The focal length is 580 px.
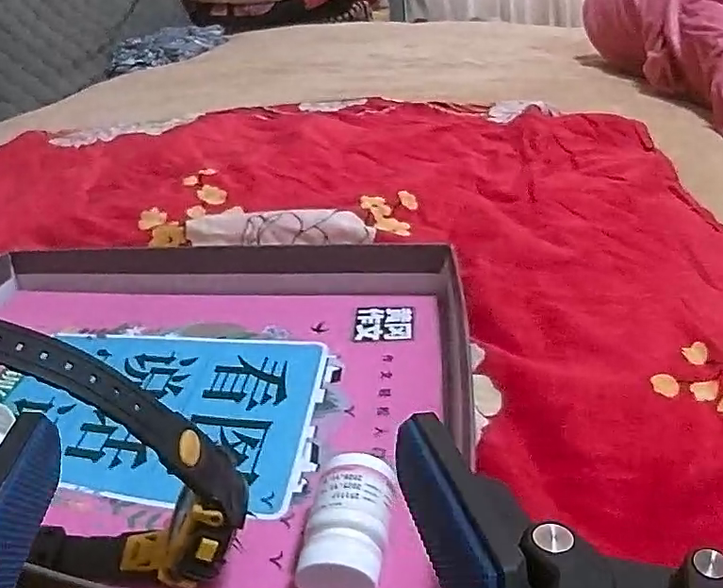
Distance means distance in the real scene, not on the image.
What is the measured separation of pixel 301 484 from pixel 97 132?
65.2 cm

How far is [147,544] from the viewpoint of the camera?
0.181 m

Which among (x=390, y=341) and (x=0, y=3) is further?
(x=0, y=3)

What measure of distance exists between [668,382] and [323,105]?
567 mm

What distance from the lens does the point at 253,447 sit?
234mm

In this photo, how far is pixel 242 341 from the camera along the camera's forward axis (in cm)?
30.3

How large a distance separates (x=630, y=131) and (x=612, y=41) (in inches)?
18.93

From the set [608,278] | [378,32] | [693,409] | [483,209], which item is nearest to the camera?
[693,409]

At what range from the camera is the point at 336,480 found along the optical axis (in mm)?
184

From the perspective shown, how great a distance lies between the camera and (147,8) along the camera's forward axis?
4.941 feet

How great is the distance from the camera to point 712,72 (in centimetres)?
64.9

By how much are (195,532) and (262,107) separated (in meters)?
0.648

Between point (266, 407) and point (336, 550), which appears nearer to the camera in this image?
point (336, 550)

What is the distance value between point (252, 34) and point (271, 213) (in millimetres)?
1454

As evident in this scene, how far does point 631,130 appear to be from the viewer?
22.16 inches

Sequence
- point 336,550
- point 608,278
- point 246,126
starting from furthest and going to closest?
point 246,126, point 608,278, point 336,550

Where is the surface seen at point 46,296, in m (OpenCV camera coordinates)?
(-0.211, 0.003, 0.351)

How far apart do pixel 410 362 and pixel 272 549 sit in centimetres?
12.0

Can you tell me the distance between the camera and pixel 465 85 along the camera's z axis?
849mm

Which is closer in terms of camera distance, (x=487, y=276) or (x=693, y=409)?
(x=693, y=409)

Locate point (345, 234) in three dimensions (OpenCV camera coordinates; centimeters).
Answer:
(-1.1, -4.0, 39.8)

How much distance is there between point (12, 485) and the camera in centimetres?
8.2

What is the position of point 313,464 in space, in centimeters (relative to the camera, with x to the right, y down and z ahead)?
(-1.8, 6.8, 22.6)
